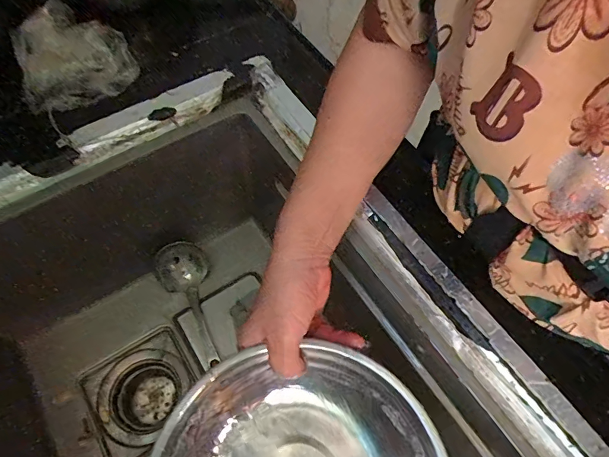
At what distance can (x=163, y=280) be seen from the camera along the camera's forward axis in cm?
54.8

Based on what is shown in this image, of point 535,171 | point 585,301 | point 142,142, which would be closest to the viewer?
point 535,171

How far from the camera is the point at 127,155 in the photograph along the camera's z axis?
41.2cm

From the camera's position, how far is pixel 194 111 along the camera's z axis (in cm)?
43.2

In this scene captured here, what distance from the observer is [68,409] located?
48.6 cm

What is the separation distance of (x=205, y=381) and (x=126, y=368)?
0.277 meters

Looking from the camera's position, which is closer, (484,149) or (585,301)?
(484,149)

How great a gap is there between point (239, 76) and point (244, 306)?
270 millimetres

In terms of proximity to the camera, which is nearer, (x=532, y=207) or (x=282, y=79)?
(x=532, y=207)

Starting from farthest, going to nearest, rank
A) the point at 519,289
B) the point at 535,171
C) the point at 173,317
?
the point at 173,317, the point at 519,289, the point at 535,171

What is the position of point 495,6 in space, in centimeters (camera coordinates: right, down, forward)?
(8.3, -9.7, 18.2)

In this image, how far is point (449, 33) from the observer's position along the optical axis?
225mm

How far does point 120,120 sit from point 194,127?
0.074 metres

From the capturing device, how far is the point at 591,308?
0.870ft

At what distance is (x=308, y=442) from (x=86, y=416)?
307 mm

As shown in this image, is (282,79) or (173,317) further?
(173,317)

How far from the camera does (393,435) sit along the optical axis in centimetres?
33.3

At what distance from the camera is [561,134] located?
0.183 meters

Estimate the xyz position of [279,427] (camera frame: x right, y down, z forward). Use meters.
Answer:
(-0.020, 0.161, 0.338)

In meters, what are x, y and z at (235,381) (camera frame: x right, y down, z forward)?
(-0.052, 0.116, 0.317)

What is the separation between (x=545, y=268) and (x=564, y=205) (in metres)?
0.094

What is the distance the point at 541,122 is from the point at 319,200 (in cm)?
15.9

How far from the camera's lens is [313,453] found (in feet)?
1.097
